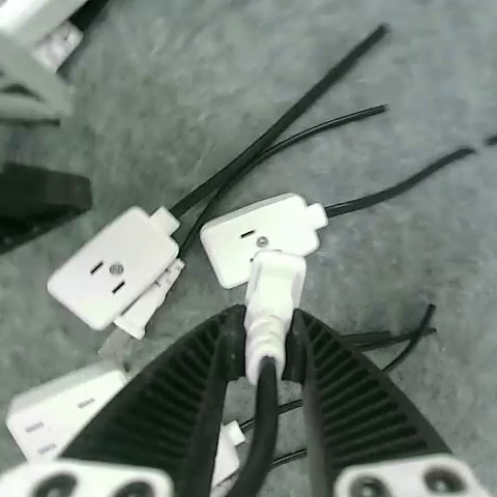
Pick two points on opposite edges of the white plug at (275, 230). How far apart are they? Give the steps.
True span ≈ 5.7 cm
Edges: (210, 259), (323, 210)
Apparent span = √((323 − 210)² + (259 − 210)²) = 123 px
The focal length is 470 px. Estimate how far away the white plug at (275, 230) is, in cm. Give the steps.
Depth = focal length × true span ÷ apparent span = 470 × 5.7 ÷ 123 = 21.8 cm
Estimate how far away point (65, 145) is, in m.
0.197
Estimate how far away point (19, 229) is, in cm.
8.3
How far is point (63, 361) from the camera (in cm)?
21.5
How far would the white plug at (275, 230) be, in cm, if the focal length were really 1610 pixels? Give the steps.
Depth = focal length × true span ÷ apparent span = 1610 × 5.7 ÷ 123 = 74.6 cm
